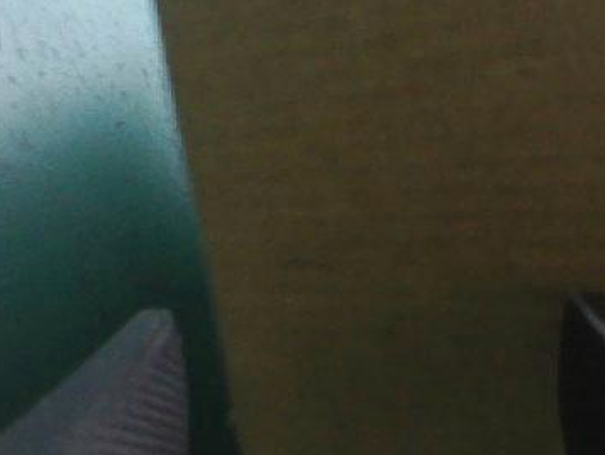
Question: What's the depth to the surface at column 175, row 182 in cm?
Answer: 42.5 cm

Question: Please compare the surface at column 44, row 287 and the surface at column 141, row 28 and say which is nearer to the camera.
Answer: the surface at column 44, row 287

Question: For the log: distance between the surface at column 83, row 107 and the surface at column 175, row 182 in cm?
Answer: 5.9 cm

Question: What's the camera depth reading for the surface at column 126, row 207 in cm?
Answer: 39.9 cm

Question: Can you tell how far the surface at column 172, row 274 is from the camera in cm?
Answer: 41.0 cm

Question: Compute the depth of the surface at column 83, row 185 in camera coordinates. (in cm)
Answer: 38.5 cm

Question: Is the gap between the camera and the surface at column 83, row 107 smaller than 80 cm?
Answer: yes

